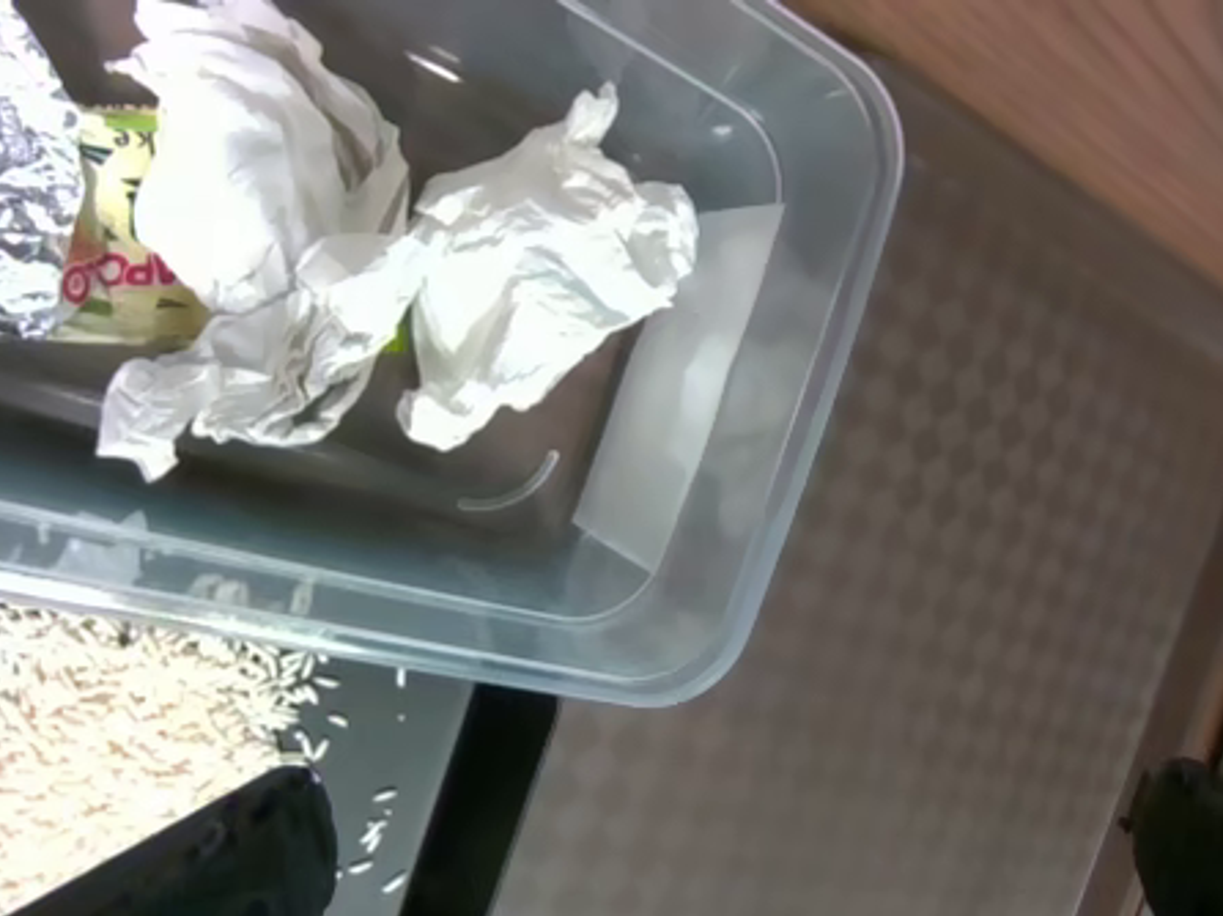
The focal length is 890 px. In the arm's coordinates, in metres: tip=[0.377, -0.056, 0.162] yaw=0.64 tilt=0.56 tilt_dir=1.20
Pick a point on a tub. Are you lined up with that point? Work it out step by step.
Tub: pixel (664, 549)
Spot straight below the gripper: (495, 589)
Offset right in the image ~ 0.040 m
Offset up in the image ~ 0.004 m
Image right, in the arm's axes = (cos(yaw), sin(yaw)) = (cos(0.64), sin(0.64)) = (0.802, 0.597)
Image up, in the arm's axes = (-sin(yaw), cos(yaw)) = (-0.597, 0.802)
Move = offset right * image right + offset up * image up = 0.040 * (0.802, 0.597) + 0.004 * (-0.597, 0.802) = (0.030, 0.027) m
New position = tip + move = (0.377, -0.056) + (0.030, 0.027) = (0.407, -0.029) m
Length of the move = sqrt(0.030**2 + 0.027**2) = 0.040 m
Lined up (within 0.02 m)? 0.040 >= 0.02, so no
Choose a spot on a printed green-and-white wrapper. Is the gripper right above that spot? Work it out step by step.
Printed green-and-white wrapper: pixel (119, 234)
Spot straight below the gripper: (495, 589)
Offset right in the image ~ -0.064 m
Offset up in the image ~ 0.071 m
Image right, in the arm's axes = (cos(yaw), sin(yaw)) = (cos(0.64), sin(0.64)) = (0.802, 0.597)
Image up, in the arm's axes = (-sin(yaw), cos(yaw)) = (-0.597, 0.802)
Move = offset right * image right + offset up * image up = -0.064 * (0.802, 0.597) + 0.071 * (-0.597, 0.802) = (-0.094, 0.019) m
New position = tip + move = (0.377, -0.056) + (-0.094, 0.019) = (0.283, -0.037) m
Length of the move = sqrt((-0.094)**2 + 0.019**2) = 0.096 m
Lined up (within 0.02 m)? 0.096 >= 0.02, so no
